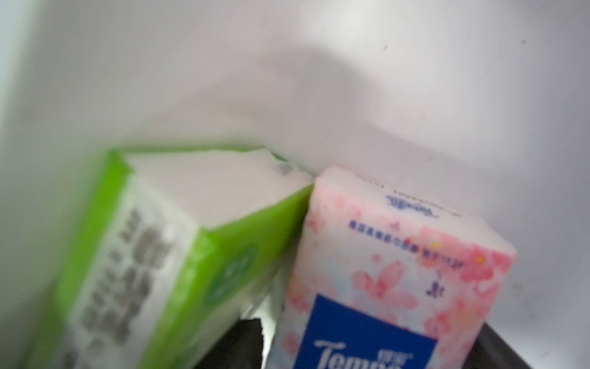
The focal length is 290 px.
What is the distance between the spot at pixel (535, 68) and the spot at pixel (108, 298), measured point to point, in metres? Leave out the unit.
0.119

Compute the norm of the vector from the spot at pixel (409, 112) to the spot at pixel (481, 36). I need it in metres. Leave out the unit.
0.030

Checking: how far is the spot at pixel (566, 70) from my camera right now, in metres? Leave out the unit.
0.075

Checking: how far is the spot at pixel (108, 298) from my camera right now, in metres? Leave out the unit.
0.057

